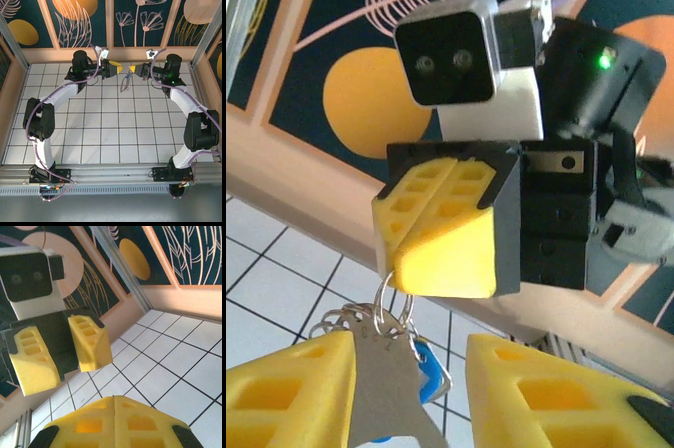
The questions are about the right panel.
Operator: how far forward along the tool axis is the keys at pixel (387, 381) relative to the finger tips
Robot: The approach depth from the fingertips to the keys at pixel (387, 381) is about 0.022 meters.
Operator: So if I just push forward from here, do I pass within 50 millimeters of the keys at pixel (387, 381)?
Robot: yes
